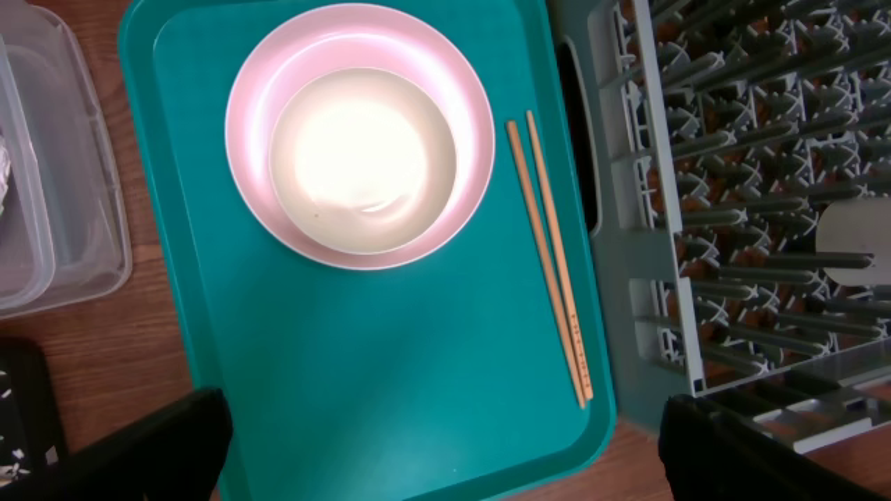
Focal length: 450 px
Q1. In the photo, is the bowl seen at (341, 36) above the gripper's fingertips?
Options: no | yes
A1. yes

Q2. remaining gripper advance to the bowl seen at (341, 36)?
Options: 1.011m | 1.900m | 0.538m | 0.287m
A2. 0.287m

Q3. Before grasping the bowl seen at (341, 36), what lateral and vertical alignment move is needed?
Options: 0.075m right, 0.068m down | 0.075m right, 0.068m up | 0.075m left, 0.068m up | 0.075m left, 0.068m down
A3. 0.075m left, 0.068m up

